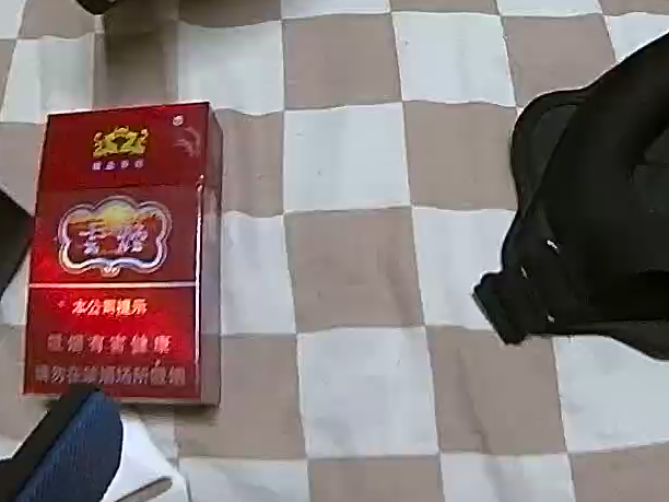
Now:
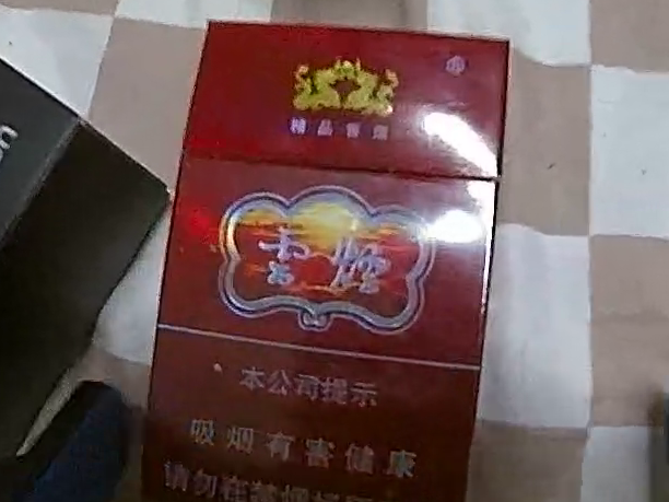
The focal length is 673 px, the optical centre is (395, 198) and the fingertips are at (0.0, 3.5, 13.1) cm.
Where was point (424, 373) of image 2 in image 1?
[169, 291]
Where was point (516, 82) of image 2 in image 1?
[230, 127]
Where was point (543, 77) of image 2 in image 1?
[253, 123]
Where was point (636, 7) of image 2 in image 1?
[316, 68]
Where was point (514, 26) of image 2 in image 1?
[234, 94]
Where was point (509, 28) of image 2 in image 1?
[229, 96]
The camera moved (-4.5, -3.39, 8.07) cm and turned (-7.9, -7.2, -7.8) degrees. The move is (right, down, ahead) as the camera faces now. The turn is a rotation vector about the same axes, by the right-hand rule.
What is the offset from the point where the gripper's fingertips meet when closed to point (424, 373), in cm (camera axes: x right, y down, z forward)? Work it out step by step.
Match in image 1: (169, 291)
Lens distortion: small
With the camera's turn undone = (169, 291) rotated by (7.9, 7.2, 7.8) degrees = (257, 172)
Parallax in y = 172 - 373 = -201 px
Pixels from centre = 172 - 198 = -26 px
Depth = (focal length · move down - pixels from centre · move ahead) / parallax = (673 · (-3.39) - (-26) · 8.07) / (-201) = (-2281.47 - (-209.82)) / (-201) = -2071.65 / (-201) = 10.3 cm
Right of the camera = (x - centre x) · depth / focal length = (424 - 395) · 10.3 / 673 = 0.4 cm
Down from the camera = (y - centre y) · depth / focal length = (373 - 198) · 10.3 / 673 = 2.7 cm
Offset = (right, down, depth) - fingertips = (0.4, 2.7, 10.3) - (0.0, 3.5, 13.1) = (0.4, -0.8, -2.8) cm
Is that point where the fingertips would close? maybe
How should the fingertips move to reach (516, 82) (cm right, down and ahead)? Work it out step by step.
Match in image 1: (230, 127)
Lens distortion: small
With the camera's turn undone = (230, 127) rotated by (7.9, 7.2, 7.8) degrees = (332, 18)
Parallax in x = 332 - 516 = -184 px
Pixels from centre = 332 - 395 = -63 px
Depth = (focal length · move right - pixels from centre · move ahead) / parallax = (673 · (-4.5) - (-63) · 8.07) / (-184) = (-3028.5 - (-508.41)) / (-184) = -2520.09 / (-184) = 13.7 cm
Right of the camera = (x - centre x) · depth / focal length = (516 - 395) · 13.7 / 673 = 2.5 cm
Down from the camera = (y - centre y) · depth / focal length = (82 - 198) · 13.7 / 673 = -2.4 cm
Offset = (right, down, depth) - fingertips = (2.5, -2.4, 13.7) - (0.0, 3.5, 13.1) = (2.5, -5.9, 0.6) cm
Is that point where the fingertips would close? no
